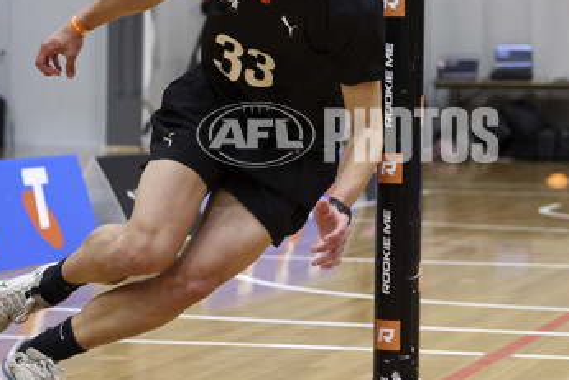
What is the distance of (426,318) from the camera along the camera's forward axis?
1246cm

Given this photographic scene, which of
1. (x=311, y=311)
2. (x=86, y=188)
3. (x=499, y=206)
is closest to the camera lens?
(x=311, y=311)

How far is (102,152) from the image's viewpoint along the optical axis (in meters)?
35.3

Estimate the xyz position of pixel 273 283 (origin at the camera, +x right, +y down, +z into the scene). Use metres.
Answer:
(-0.06, 0.49, 14.65)

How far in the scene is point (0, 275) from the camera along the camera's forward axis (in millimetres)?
14574

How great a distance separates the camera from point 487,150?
35570 millimetres

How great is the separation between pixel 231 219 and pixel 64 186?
790 cm

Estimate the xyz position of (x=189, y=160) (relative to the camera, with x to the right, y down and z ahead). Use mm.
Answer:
(-279, -87, 8204)

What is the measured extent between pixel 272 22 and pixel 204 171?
0.51m

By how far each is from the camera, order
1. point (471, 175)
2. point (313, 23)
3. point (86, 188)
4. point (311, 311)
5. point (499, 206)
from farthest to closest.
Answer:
point (471, 175), point (499, 206), point (86, 188), point (311, 311), point (313, 23)

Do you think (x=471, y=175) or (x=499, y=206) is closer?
(x=499, y=206)

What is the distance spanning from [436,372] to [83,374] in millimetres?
1263

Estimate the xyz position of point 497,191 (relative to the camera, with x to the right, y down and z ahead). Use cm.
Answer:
(202, 2, 2631)

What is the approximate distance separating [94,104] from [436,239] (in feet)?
65.8

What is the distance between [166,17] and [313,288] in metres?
23.3

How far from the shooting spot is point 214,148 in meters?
8.27

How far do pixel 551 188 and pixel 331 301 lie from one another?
1388cm

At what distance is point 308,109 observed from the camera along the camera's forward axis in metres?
8.31

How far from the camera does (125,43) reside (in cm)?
3765

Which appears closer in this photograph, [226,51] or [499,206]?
[226,51]

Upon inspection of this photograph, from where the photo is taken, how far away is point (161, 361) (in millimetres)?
10427

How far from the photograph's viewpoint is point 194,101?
8.53 metres

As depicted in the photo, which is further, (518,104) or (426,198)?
(518,104)
